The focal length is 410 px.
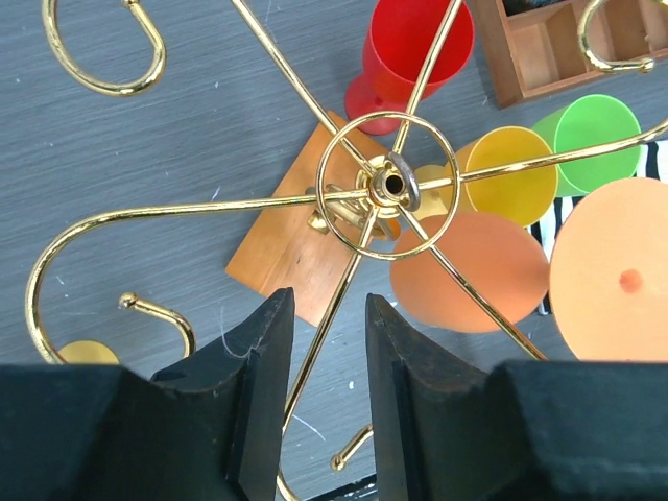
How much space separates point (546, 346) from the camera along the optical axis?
0.520 meters

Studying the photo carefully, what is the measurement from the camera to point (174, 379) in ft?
0.231

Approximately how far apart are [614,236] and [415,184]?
0.255ft

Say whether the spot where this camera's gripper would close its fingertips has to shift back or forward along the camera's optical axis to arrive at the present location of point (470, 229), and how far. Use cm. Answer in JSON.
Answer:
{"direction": "forward", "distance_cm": 9.1}

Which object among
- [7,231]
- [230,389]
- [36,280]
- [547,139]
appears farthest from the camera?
[7,231]

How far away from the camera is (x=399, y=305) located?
48.7cm

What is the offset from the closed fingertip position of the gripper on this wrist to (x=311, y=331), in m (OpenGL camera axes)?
(-0.024, -0.075, -0.326)

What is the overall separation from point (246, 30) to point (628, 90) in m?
0.484

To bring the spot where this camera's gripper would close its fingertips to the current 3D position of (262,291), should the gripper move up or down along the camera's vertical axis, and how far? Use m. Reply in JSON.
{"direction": "down", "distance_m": 0.026}

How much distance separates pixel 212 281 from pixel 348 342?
0.564 feet

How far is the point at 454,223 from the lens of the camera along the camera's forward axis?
24.8cm

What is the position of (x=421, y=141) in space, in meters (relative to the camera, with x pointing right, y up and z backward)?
(0.104, 0.132, -0.486)

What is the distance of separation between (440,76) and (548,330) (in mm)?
359

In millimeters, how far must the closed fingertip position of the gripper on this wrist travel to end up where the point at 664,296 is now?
127

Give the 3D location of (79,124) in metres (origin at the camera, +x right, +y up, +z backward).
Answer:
(-0.271, 0.136, -0.432)

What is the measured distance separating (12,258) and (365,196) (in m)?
0.444

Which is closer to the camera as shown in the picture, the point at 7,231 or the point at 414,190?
the point at 414,190

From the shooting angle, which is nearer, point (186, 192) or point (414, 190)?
point (414, 190)

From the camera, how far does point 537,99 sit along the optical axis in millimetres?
503

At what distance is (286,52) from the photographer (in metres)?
0.459

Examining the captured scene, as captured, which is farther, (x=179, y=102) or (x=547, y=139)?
(x=179, y=102)

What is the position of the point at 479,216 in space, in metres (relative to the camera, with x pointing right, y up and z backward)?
(0.086, 0.021, -0.241)

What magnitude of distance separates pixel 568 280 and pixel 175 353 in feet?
1.375

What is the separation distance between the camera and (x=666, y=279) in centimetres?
15.2

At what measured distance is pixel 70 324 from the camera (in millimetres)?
439

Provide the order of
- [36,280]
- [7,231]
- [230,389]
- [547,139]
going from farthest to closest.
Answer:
1. [7,231]
2. [547,139]
3. [36,280]
4. [230,389]

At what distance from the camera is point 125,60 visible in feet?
1.427
